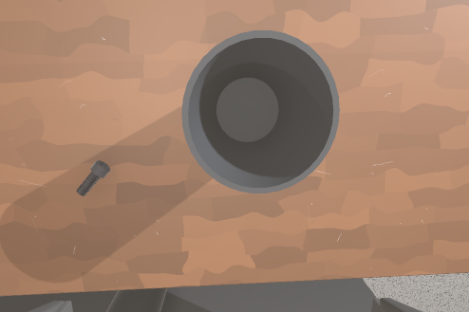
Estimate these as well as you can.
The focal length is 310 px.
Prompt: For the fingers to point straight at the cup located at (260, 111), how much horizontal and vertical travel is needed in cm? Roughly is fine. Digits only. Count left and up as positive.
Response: (-3, 7)

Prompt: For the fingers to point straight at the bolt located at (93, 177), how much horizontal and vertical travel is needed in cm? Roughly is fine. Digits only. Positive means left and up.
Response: (10, 2)

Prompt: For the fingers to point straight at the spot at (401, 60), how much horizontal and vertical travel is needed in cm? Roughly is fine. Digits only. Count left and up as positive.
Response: (-13, 10)

